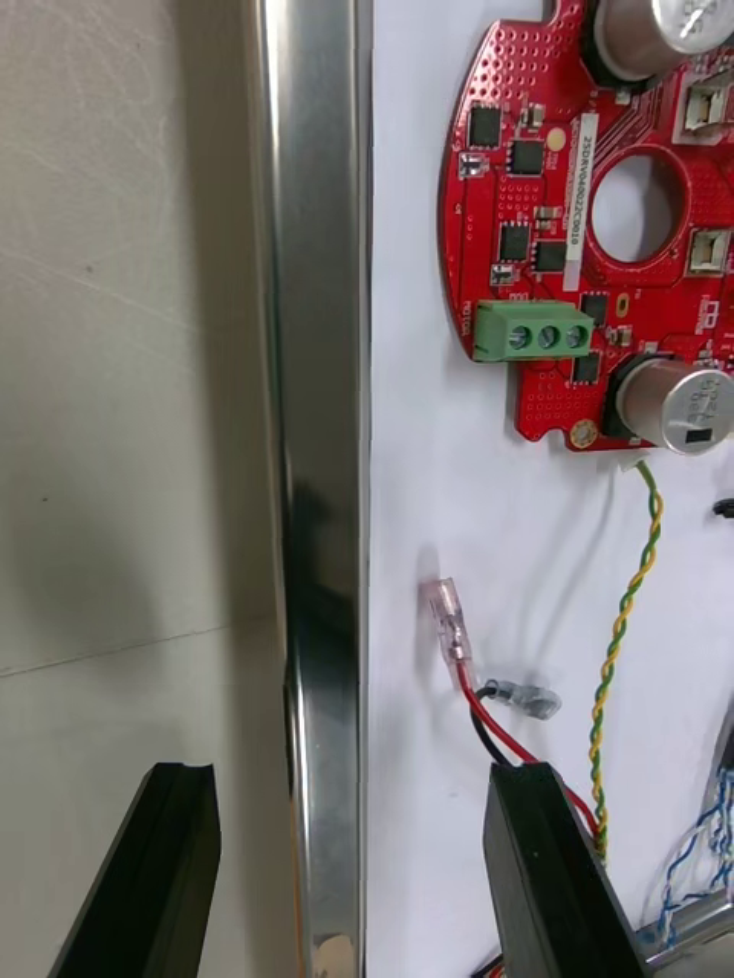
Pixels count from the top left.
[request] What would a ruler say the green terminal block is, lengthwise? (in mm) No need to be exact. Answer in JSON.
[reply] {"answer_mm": 22}
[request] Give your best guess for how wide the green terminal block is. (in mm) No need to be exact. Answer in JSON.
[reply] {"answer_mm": 11}
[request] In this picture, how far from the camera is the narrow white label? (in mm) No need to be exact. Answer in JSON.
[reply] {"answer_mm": 111}
